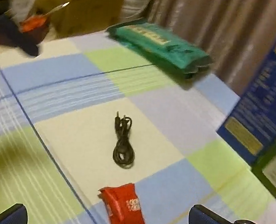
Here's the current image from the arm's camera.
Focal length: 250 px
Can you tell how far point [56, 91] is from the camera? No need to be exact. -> 38 centimetres.
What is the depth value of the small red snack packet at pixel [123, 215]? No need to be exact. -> 25 centimetres.
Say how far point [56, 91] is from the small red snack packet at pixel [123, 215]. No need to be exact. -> 23 centimetres.
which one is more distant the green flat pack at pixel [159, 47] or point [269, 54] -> The green flat pack at pixel [159, 47].
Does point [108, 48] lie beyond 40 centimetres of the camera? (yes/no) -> Yes.
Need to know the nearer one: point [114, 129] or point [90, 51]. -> Point [114, 129].
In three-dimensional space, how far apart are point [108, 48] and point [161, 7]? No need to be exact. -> 114 centimetres.
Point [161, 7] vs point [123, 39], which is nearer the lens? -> Point [123, 39].
